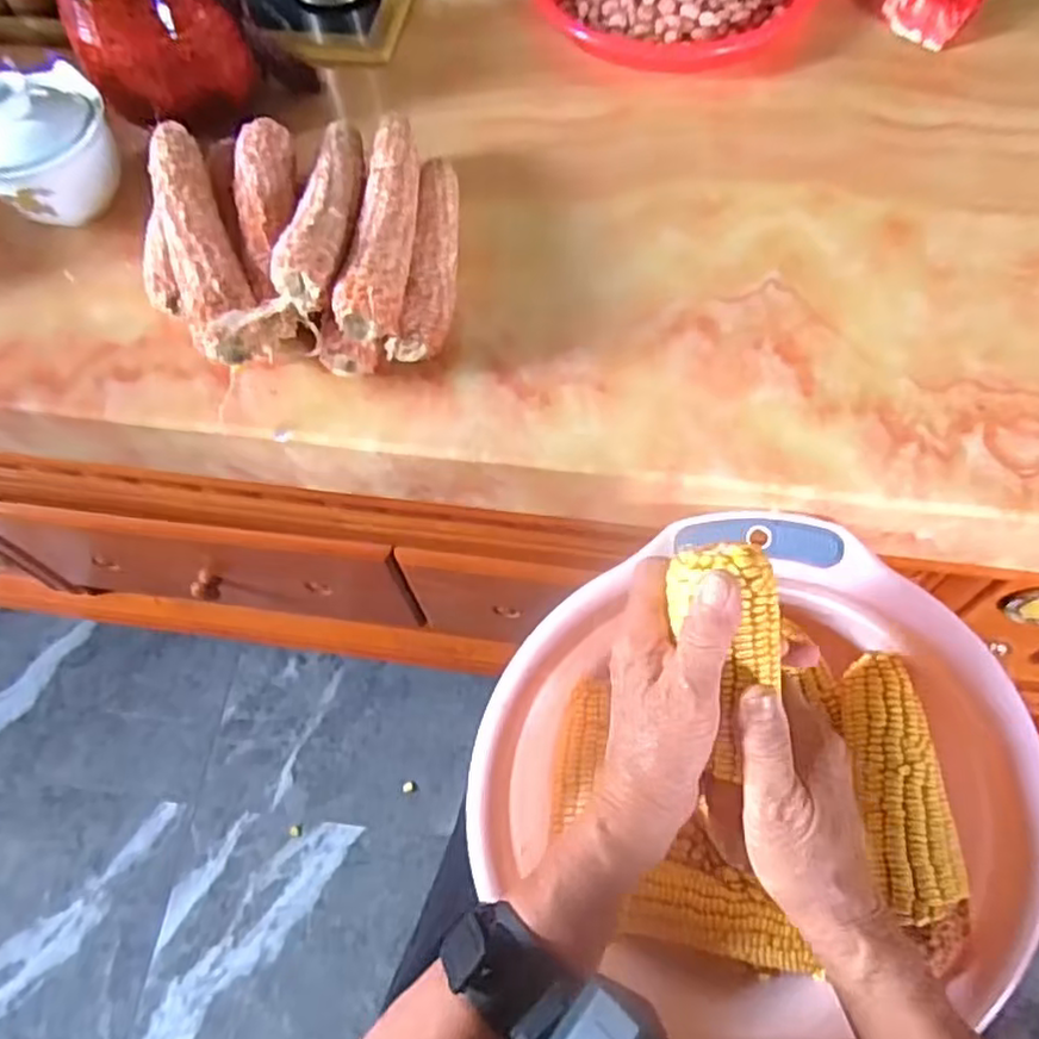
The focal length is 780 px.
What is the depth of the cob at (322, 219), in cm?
42.7
